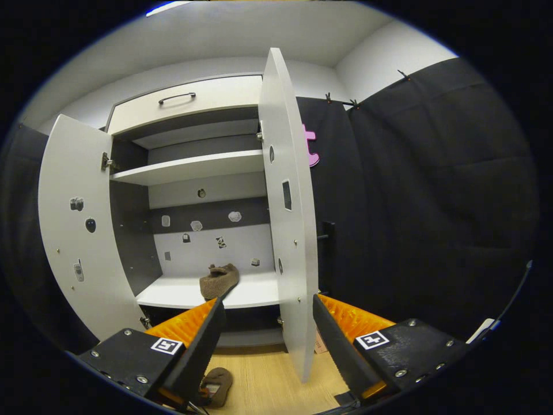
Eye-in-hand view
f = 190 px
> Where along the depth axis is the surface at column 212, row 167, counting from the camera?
Its depth is about 538 millimetres.
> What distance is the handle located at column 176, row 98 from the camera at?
Estimated at 401 millimetres.
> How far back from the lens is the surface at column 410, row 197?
732 millimetres from the camera.
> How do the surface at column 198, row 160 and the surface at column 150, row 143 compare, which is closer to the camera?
I'd say the surface at column 198, row 160.
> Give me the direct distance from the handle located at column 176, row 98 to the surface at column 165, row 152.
Around 311 millimetres, point to point.
